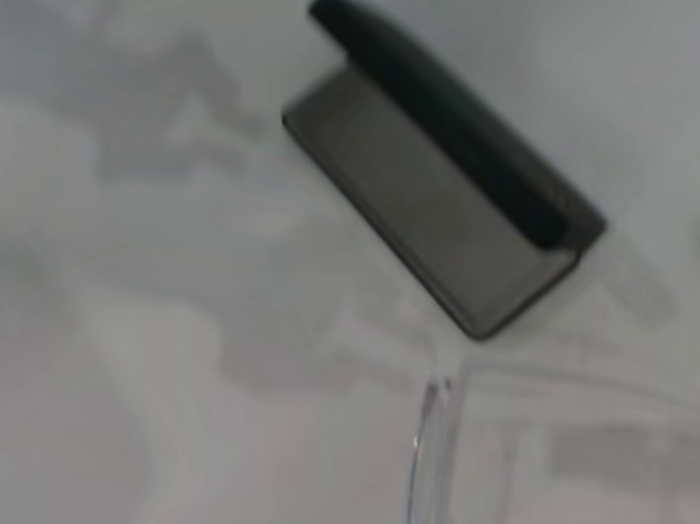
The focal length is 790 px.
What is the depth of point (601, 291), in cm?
37.5
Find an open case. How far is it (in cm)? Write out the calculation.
Pixel: (439, 211)
Endpoints: (362, 215), (479, 98)
Apparent span = sqrt((479 - 362)**2 + (215 - 98)**2) = 165 px
Physical span ~ 8.7 cm
Distance = focal length * physical span / apparent span = 790 * 8.7 / 165 = 41.7 cm
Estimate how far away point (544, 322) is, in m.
0.375
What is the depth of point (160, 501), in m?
0.379
